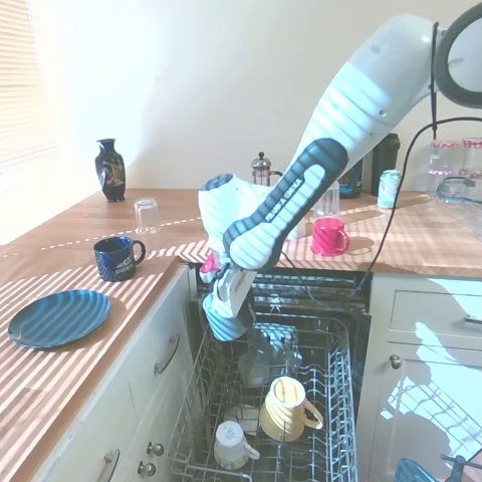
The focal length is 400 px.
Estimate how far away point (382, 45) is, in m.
0.502
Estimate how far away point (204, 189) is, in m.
0.738
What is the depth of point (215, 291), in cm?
77.3
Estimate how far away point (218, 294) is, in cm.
76.0
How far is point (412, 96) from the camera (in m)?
0.518
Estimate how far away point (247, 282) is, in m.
0.844
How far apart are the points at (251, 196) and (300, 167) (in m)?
0.161
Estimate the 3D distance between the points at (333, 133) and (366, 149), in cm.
5.7
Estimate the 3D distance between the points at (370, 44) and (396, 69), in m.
0.053
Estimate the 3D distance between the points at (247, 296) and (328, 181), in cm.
37.2
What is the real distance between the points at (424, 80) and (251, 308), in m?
0.547
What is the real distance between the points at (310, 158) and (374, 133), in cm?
9.2
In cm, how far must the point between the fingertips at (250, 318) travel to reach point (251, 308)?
3.8
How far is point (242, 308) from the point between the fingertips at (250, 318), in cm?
4.8
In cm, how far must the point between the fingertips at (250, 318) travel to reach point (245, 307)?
5.2
